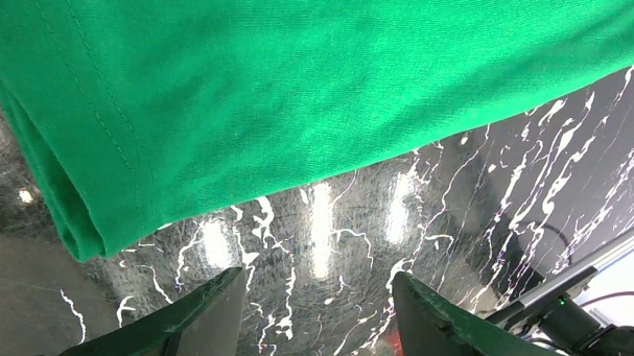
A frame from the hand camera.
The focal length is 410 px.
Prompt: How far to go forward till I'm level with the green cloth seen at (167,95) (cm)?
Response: approx. 2.2 cm

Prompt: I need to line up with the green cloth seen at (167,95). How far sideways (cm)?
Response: left 4.3 cm

